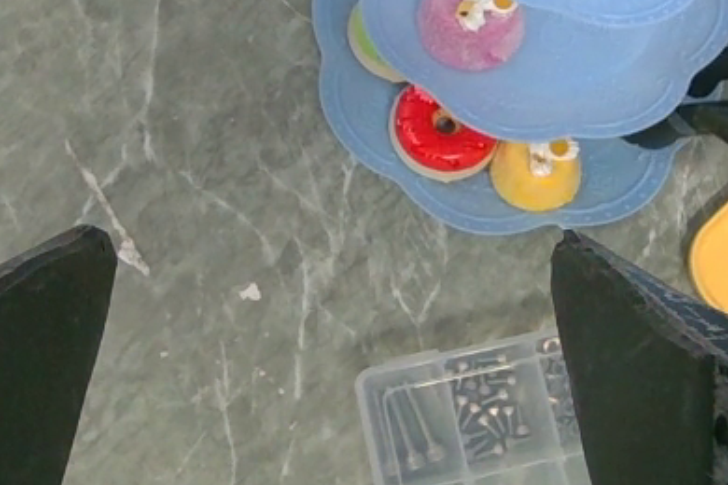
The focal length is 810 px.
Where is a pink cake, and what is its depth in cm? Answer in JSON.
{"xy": [469, 17], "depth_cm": 39.8}
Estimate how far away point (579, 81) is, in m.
0.42
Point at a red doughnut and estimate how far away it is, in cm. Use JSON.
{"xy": [447, 152], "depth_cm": 48.6}
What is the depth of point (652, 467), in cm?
9.8
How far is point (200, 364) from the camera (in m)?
0.49
